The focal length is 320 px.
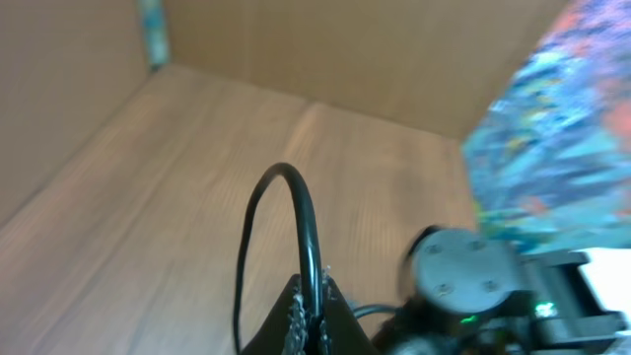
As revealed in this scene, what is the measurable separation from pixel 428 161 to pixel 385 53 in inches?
10.64

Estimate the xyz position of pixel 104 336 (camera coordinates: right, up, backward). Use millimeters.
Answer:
(-282, -211, -420)

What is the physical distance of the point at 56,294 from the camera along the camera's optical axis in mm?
441

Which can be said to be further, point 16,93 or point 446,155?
point 446,155

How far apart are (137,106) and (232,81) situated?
0.778 feet

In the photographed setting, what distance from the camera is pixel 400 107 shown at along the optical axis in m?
0.810

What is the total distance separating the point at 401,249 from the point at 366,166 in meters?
0.210

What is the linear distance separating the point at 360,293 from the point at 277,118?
0.444 metres

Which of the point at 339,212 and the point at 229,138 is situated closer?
the point at 339,212

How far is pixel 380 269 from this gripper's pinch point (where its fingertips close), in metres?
0.496

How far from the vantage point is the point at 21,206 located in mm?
510

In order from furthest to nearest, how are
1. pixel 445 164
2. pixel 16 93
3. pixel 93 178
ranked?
pixel 445 164 > pixel 93 178 > pixel 16 93

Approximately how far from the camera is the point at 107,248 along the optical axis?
49.5 cm

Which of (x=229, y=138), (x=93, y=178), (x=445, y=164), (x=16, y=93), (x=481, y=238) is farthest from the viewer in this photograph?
(x=445, y=164)

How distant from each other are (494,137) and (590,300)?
711mm

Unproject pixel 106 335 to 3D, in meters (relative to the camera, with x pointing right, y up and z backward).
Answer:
(-0.279, -0.210, -0.421)

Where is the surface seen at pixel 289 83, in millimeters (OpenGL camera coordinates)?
(-70, 241, -815)

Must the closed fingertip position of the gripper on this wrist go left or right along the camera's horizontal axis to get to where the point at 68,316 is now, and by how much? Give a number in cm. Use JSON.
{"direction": "left", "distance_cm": 33.4}

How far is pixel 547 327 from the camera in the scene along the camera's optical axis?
0.222m

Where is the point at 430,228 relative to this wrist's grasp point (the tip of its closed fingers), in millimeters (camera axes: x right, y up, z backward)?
(82, -2, -134)

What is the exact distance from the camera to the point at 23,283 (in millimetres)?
442

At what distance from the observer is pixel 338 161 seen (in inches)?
28.19

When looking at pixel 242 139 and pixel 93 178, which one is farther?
pixel 242 139

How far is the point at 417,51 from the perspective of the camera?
0.700 m

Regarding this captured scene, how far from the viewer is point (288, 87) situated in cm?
82.3

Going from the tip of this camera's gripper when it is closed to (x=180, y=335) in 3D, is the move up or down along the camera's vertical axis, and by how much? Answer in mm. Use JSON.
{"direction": "down", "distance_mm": 184}

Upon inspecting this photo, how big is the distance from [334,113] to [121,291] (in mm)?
590
